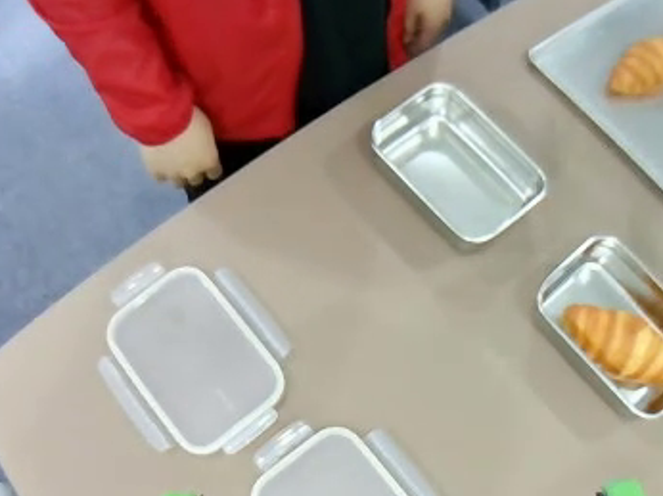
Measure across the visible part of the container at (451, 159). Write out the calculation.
Actual size ≈ 18.6 cm
Edges: (399, 108), (514, 223)
Size in pixels = √((514 - 399)² + (223 - 108)²) = 163 px
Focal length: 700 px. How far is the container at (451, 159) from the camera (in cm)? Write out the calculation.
Depth = focal length × actual size / size in pixels = 700 × 18.6 / 163 = 79.9 cm
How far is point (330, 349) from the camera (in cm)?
72.0
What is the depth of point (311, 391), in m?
0.70
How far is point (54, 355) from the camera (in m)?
0.69
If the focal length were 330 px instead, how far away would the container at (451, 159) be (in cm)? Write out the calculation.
Depth = focal length × actual size / size in pixels = 330 × 18.6 / 163 = 37.7 cm
